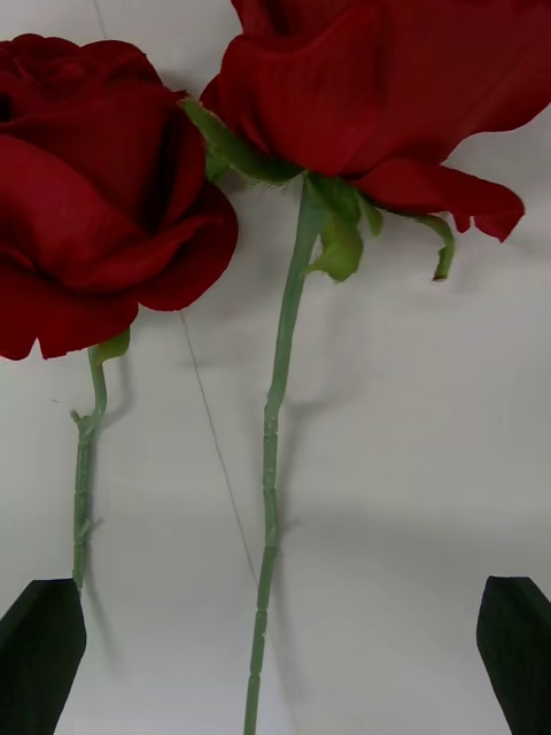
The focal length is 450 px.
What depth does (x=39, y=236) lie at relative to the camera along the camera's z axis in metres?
0.111

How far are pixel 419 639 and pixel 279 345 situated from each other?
142 mm

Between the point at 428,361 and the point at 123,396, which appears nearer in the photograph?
the point at 428,361

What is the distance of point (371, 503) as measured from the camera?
0.176 m

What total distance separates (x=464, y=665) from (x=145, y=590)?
0.508ft

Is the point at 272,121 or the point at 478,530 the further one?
the point at 478,530

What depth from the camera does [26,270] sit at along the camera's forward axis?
120 mm

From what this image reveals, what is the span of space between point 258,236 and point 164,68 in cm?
6.0

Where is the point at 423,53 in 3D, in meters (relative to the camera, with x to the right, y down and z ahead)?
(0.025, -0.052, 0.074)

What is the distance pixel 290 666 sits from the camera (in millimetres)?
222

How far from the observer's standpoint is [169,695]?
0.262 meters

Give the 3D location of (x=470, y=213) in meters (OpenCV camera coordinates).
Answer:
(0.043, -0.033, 0.096)

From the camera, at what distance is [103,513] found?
22.4 centimetres

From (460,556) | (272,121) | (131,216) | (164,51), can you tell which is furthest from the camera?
(460,556)

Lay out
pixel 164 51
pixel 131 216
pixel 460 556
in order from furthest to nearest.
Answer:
pixel 460 556 → pixel 164 51 → pixel 131 216

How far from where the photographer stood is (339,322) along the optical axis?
0.155 meters

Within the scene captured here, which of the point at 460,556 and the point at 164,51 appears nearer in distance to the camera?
the point at 164,51

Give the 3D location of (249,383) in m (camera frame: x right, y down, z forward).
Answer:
(-0.008, 0.005, 0.173)

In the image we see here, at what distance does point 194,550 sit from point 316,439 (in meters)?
0.089

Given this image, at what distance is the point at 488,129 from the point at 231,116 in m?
0.059

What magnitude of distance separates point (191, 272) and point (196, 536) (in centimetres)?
12.8

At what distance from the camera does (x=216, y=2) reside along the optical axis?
0.436ft

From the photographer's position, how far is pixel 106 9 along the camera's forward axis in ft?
0.468
